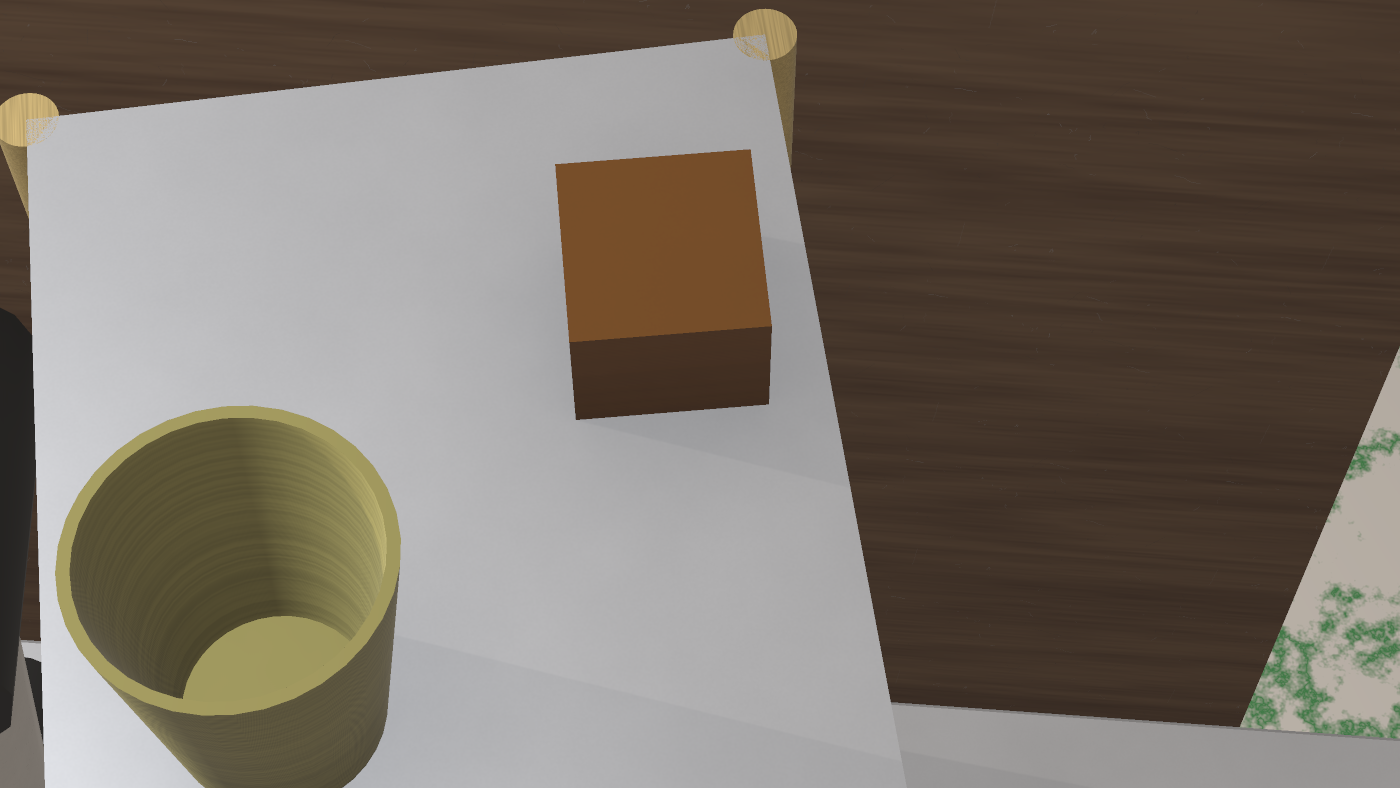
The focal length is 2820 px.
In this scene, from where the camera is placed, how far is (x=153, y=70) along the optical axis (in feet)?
4.190

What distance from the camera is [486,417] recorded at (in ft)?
2.312

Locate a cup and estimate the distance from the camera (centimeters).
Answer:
(240, 594), 66.3 centimeters

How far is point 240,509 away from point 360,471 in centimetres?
4.7

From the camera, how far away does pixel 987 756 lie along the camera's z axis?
3.900 feet

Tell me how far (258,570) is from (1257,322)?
32.57 inches

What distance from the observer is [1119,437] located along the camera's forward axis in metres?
1.502

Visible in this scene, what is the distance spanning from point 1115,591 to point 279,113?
998mm

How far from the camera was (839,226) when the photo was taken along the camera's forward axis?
134.5cm

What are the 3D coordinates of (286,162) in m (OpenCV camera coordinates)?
(-0.109, -0.061, 0.743)

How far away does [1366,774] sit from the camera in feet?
3.886

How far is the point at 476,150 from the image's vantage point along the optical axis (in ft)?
2.442

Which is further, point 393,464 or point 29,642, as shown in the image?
point 29,642

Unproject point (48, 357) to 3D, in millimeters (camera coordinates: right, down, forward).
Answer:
(-165, -9, 714)

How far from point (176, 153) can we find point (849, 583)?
0.215 metres

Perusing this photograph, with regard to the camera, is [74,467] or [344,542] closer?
[344,542]

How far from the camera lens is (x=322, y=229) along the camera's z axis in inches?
28.83
